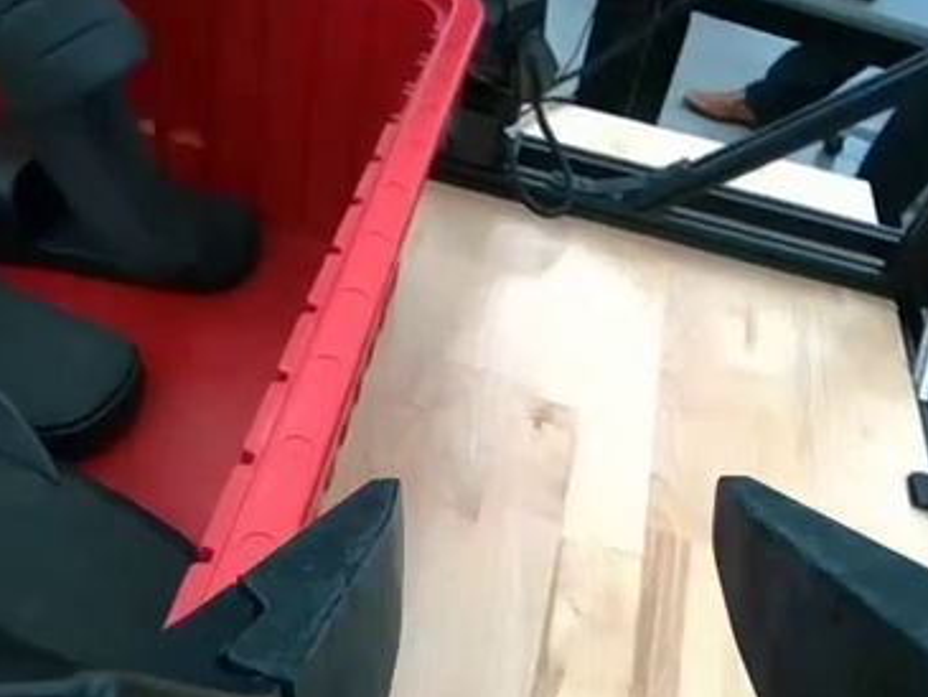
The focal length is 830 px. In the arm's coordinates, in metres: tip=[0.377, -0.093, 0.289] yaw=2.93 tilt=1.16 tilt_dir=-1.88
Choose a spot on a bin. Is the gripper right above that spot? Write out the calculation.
Bin: at (308, 31)
Spot straight below the gripper: below the picture
Error right in the picture ≈ -0.089 m
Error up in the picture ≈ 0.402 m
Picture right, in the arm's axes = (cos(yaw), sin(yaw)) = (cos(2.93), sin(2.93)) = (-0.978, 0.210)
Picture up, in the arm's axes = (-sin(yaw), cos(yaw)) = (-0.210, -0.978)
Move = error right · picture right + error up · picture up = -0.089 · (-0.978, 0.210) + 0.402 · (-0.210, -0.978) = (0.003, -0.412) m
New position = tip + move = (0.377, -0.093) + (0.003, -0.412) = (0.380, -0.505) m
Distance to move = √(0.003² + (-0.412)²) = 0.412 m
Lined up (within 0.02 m)? 0.412 ≥ 0.02, so no
